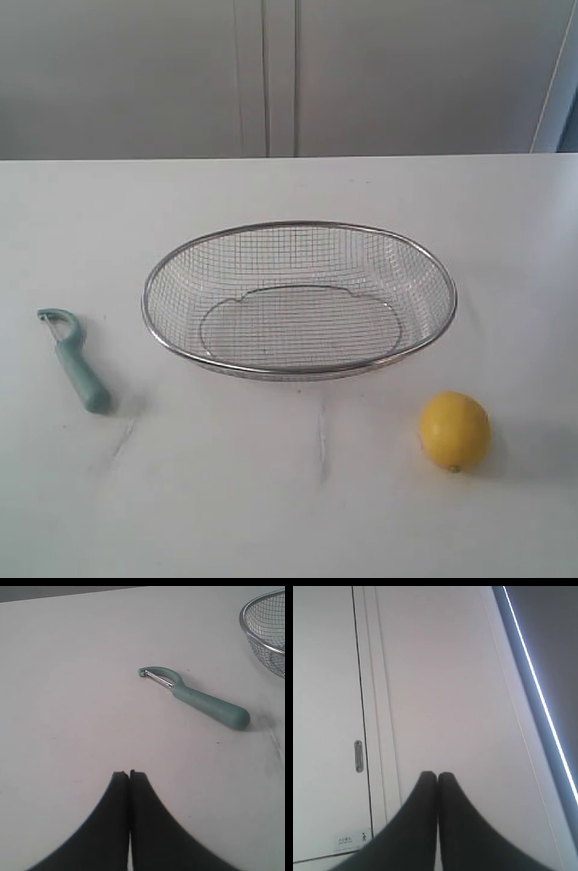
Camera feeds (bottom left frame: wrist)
[request] What is the separation between the fingertips and the peeler seen at (x=197, y=698)?
[reply] 23.1 cm
